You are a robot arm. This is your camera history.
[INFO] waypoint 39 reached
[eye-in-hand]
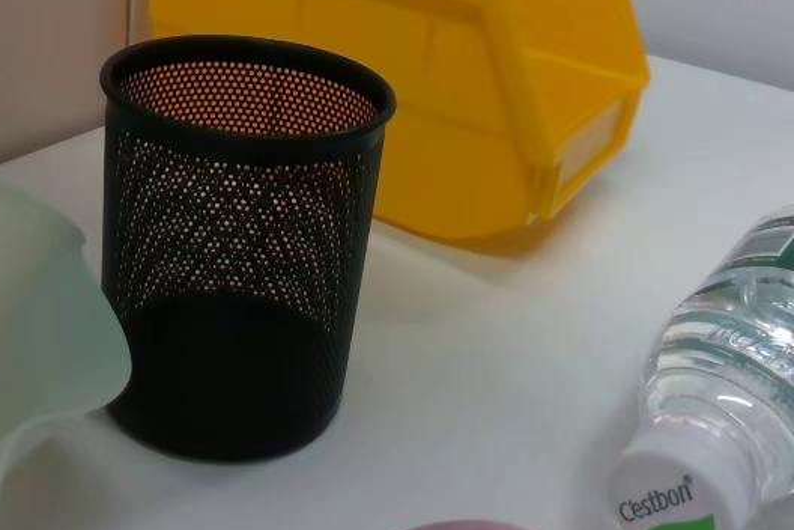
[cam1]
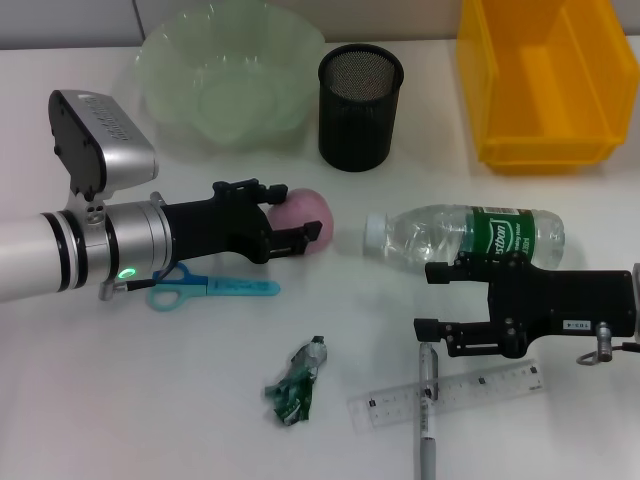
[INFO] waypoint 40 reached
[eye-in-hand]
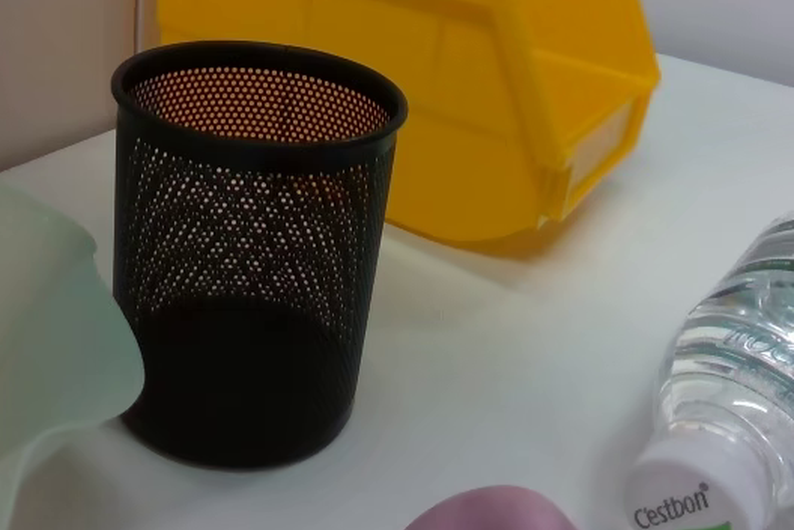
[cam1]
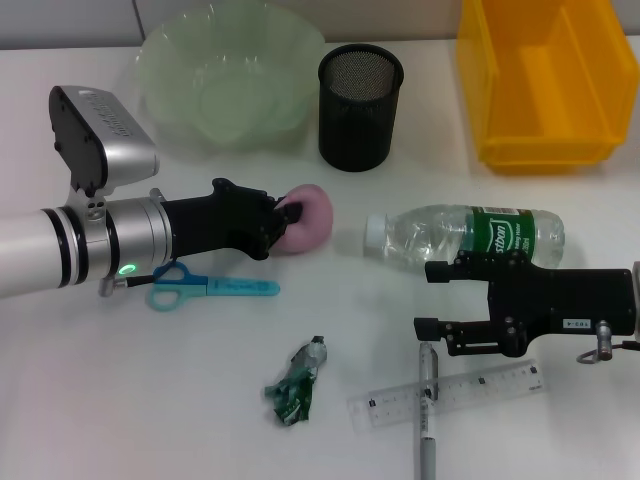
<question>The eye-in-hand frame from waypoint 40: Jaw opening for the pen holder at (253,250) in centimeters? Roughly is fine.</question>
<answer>8 centimetres</answer>
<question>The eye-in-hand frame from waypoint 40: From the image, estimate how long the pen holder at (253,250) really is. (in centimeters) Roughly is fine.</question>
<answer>13 centimetres</answer>
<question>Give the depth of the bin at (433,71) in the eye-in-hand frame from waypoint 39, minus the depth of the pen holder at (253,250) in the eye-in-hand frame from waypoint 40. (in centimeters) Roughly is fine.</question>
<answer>12 centimetres</answer>
